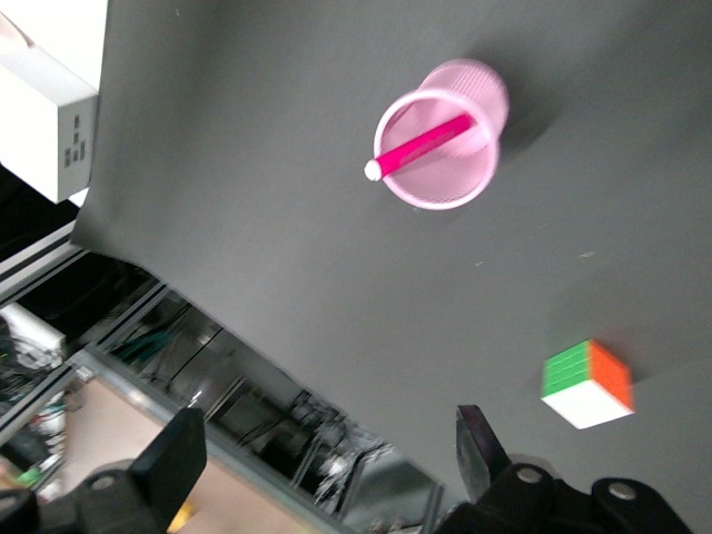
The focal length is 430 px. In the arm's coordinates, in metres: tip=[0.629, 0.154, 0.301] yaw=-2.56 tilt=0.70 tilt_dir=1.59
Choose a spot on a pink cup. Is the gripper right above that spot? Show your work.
Pink cup: pixel (445, 167)
Going straight down, the gripper lands at: (470, 169)
Error right in the image ≈ -0.024 m
Error up in the image ≈ -0.009 m
Image right, in the arm's axes = (cos(yaw), sin(yaw)) = (cos(-2.56), sin(-2.56)) = (-0.836, -0.549)
Image up, in the arm's axes = (-sin(yaw), cos(yaw)) = (0.549, -0.836)
Move = error right · image right + error up · image up = -0.024 · (-0.836, -0.549) + (-0.009) · (0.549, -0.836) = (0.015, 0.021) m
Target = tip + move = (0.629, 0.154) + (0.015, 0.021) = (0.644, 0.175) m
Distance to move = √(0.015² + 0.021²) = 0.026 m
Lined up (within 0.02 m)? 0.026 ≥ 0.02, so no
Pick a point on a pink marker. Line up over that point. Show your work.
Pink marker: pixel (423, 148)
Going straight down, the gripper lands at: (470, 169)
Error right in the image ≈ -0.031 m
Error up in the image ≈ 0.025 m
Image right, in the arm's axes = (cos(yaw), sin(yaw)) = (cos(-2.56), sin(-2.56)) = (-0.836, -0.549)
Image up, in the arm's axes = (-sin(yaw), cos(yaw)) = (0.549, -0.836)
Move = error right · image right + error up · image up = -0.031 · (-0.836, -0.549) + 0.025 · (0.549, -0.836) = (0.040, -0.004) m
Target = tip + move = (0.629, 0.154) + (0.040, -0.004) = (0.669, 0.150) m
Distance to move = √(0.040² + (-0.004)²) = 0.040 m
Lined up to begin with (within 0.02 m)? 0.040 ≥ 0.02, so no
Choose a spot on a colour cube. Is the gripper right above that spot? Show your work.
Colour cube: pixel (589, 384)
Going straight down, the gripper lands at: (470, 169)
Error right in the image ≈ 0.148 m
Error up in the image ≈ -0.213 m
Image right, in the arm's axes = (cos(yaw), sin(yaw)) = (cos(-2.56), sin(-2.56)) = (-0.836, -0.549)
Image up, in the arm's axes = (-sin(yaw), cos(yaw)) = (0.549, -0.836)
Move = error right · image right + error up · image up = 0.148 · (-0.836, -0.549) + (-0.213) · (0.549, -0.836) = (-0.241, 0.097) m
Target = tip + move = (0.629, 0.154) + (-0.241, 0.097) = (0.388, 0.251) m
Distance to move = √((-0.241)² + 0.097²) = 0.260 m
Lined up (within 0.02 m)? 0.260 ≥ 0.02, so no
